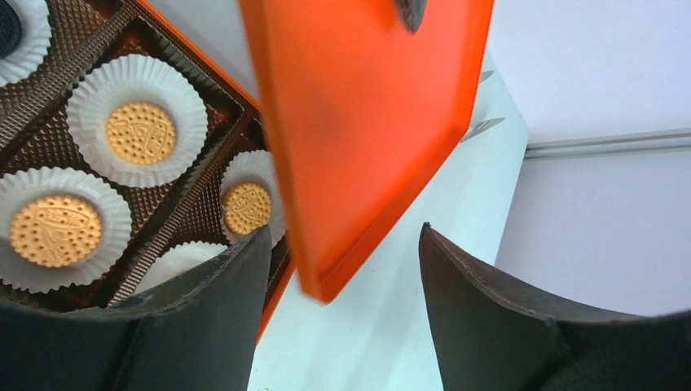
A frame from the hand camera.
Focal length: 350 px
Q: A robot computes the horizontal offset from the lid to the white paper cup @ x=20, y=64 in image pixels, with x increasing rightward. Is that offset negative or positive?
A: Negative
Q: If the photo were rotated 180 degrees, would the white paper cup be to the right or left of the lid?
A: Right
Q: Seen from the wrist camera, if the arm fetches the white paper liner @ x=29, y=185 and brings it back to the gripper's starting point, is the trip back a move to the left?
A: No
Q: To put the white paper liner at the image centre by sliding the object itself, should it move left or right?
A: Right
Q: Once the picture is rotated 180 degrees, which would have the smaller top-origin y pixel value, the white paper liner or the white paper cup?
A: The white paper liner
